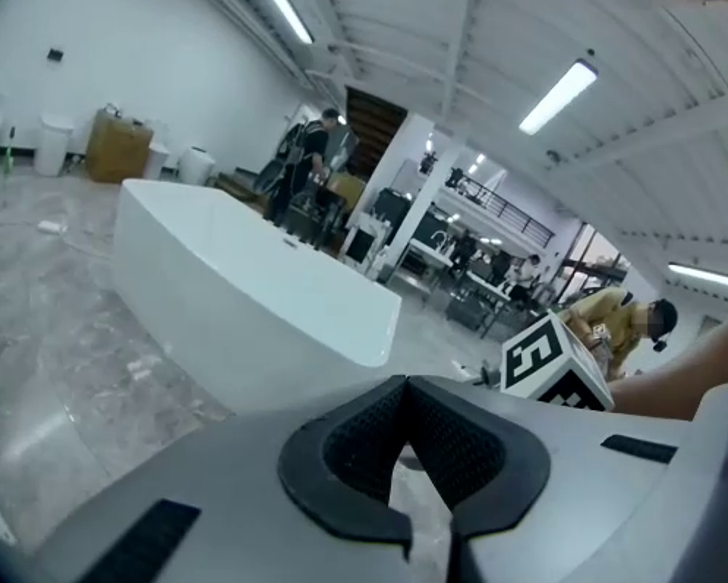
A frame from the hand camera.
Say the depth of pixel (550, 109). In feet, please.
3.6ft

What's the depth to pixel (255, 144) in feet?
12.3ft

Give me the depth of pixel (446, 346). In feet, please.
7.8ft

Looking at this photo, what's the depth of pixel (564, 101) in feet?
3.0ft

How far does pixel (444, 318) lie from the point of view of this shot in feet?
10.3ft

